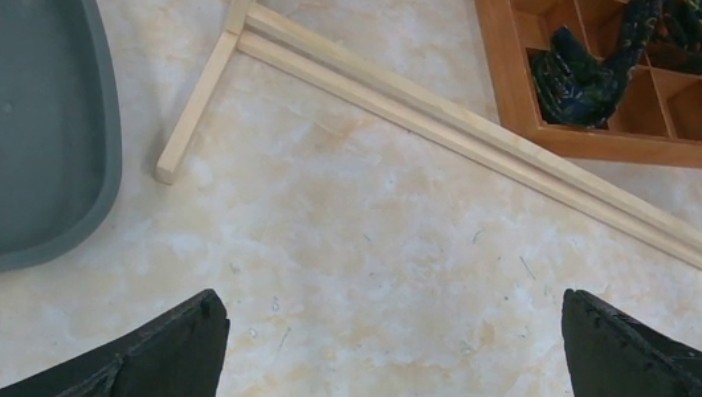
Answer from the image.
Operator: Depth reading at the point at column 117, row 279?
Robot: approx. 37.7 centimeters
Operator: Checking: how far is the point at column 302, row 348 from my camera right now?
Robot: approx. 40.0 centimeters
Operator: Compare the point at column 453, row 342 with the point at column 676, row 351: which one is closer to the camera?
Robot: the point at column 676, row 351
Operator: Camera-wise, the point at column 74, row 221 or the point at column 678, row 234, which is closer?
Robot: the point at column 74, row 221
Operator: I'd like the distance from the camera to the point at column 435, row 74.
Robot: approx. 54.3 centimeters
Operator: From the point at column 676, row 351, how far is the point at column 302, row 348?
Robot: approx. 32.8 centimeters
